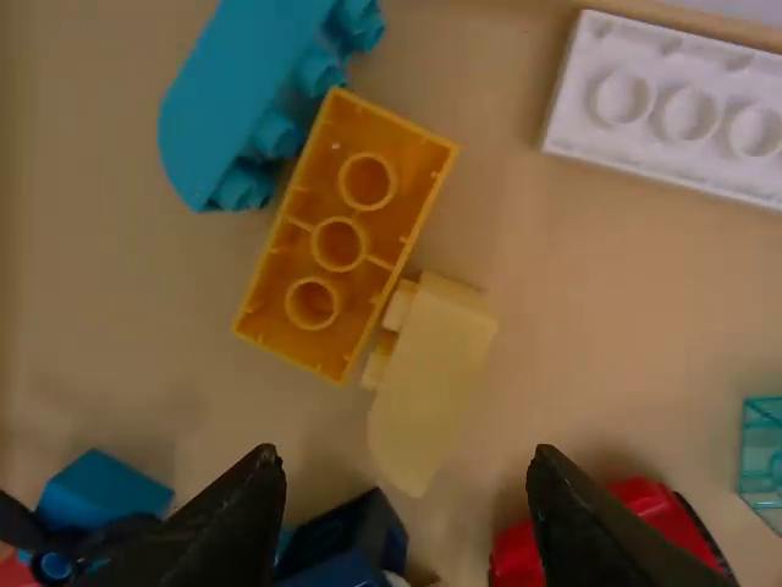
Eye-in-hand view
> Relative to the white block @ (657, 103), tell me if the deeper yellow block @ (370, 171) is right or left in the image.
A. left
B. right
A.
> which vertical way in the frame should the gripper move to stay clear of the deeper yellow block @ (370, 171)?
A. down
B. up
A.
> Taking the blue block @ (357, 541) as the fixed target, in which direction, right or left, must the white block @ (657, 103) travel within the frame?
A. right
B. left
B.
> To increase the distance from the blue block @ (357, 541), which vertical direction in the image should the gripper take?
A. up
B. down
A.
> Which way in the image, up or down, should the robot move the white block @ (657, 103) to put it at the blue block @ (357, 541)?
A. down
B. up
A.
